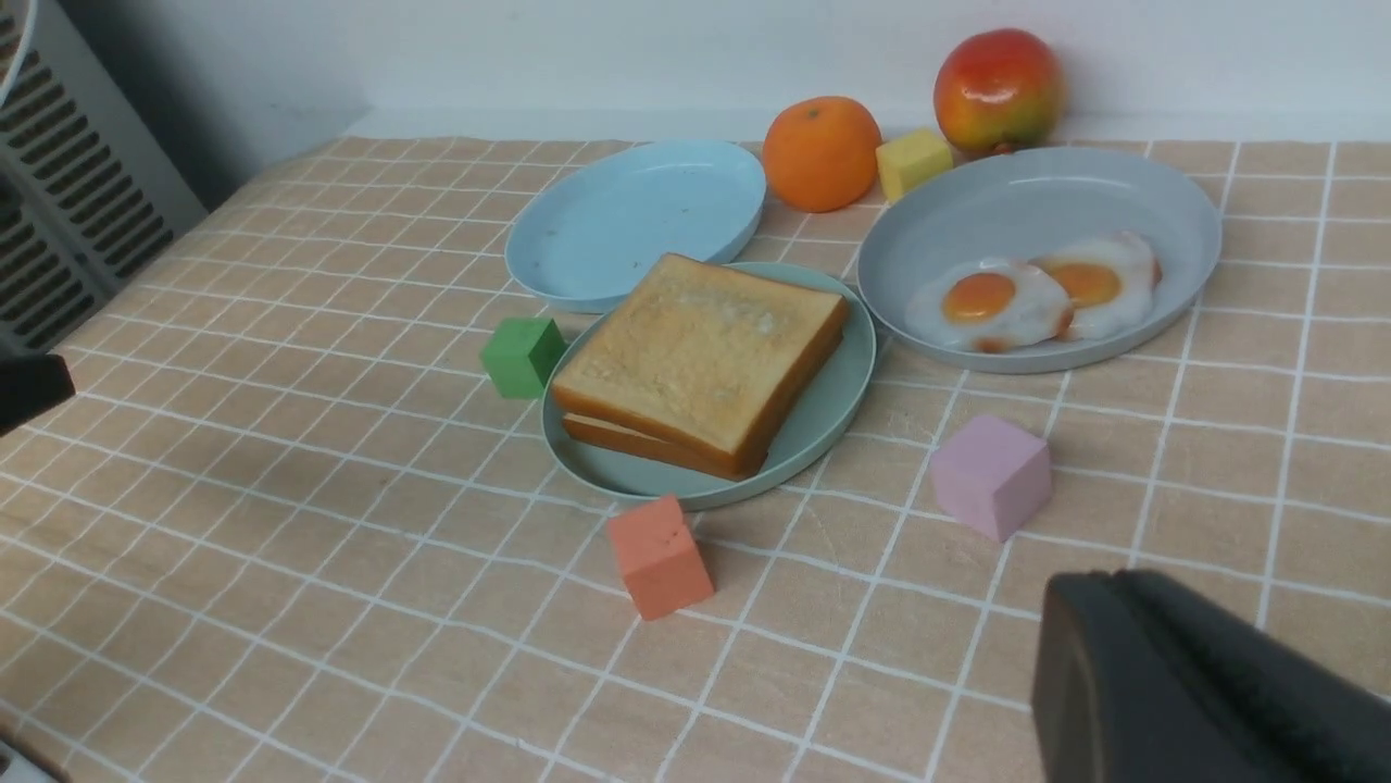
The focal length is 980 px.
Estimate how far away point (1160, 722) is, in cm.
8.4
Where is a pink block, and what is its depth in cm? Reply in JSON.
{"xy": [992, 474], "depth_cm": 40.4}
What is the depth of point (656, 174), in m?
0.73
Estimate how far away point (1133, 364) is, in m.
0.47
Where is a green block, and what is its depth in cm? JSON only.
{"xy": [524, 349], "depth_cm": 56.4}
